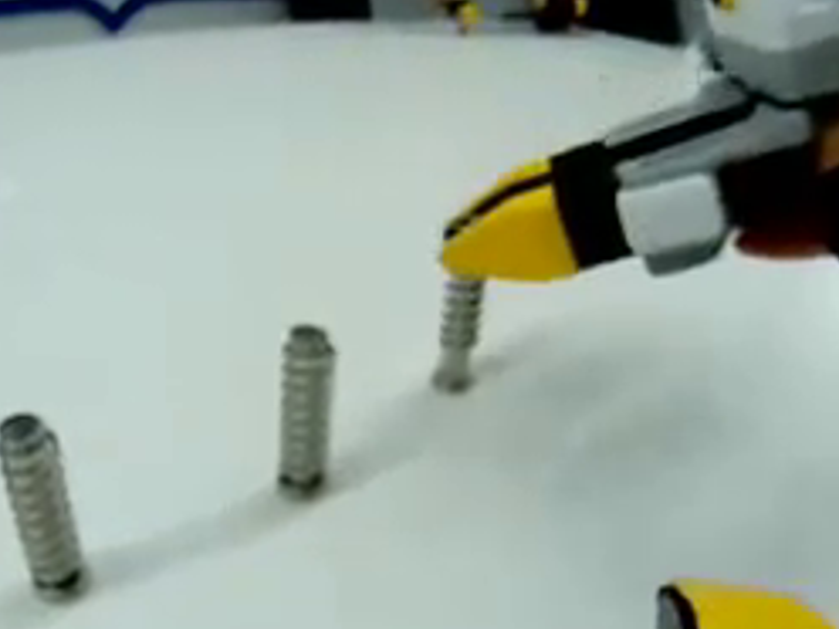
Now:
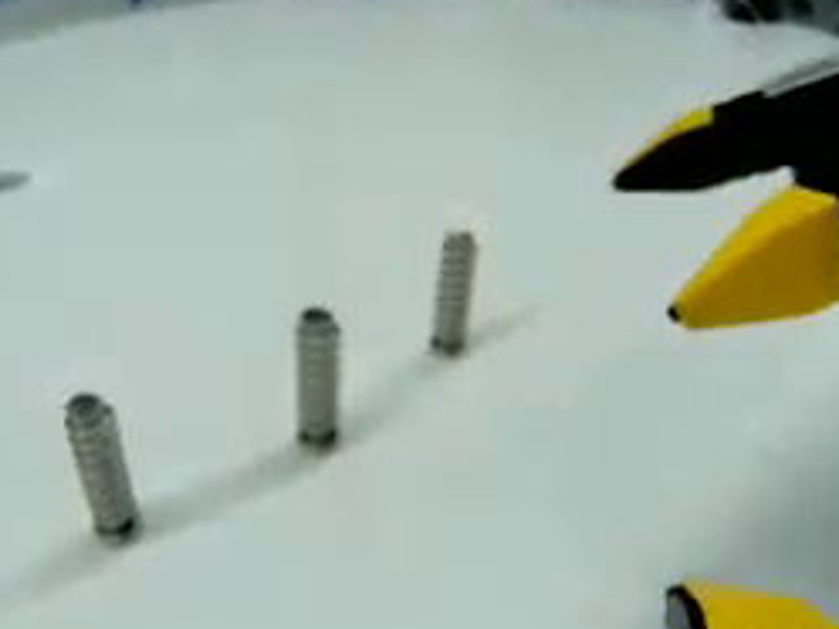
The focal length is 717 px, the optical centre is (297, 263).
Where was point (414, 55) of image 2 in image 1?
[398, 89]
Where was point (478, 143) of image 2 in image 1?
[469, 175]
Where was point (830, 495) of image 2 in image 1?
out of view
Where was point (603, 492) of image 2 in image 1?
[636, 546]
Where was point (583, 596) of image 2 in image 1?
out of view
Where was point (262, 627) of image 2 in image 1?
out of view
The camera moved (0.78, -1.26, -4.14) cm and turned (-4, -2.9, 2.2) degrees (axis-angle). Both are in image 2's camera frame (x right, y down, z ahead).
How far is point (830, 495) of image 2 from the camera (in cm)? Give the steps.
Same point in image 1: out of view, so can't triangulate
Depth by eye: about 21.8 cm
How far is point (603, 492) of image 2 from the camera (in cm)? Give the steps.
Same point in image 1: (636, 546)
Lens distortion: too large to triangulate
Depth by eye: about 23.8 cm
